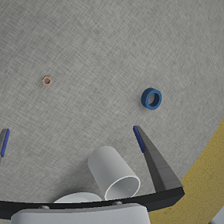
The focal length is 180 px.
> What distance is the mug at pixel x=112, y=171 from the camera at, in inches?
Close to 13.3 inches.
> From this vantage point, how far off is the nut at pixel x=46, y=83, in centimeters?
It's 30.8 centimeters away.
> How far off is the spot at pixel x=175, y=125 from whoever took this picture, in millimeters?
Somewhere near 496 millimeters.
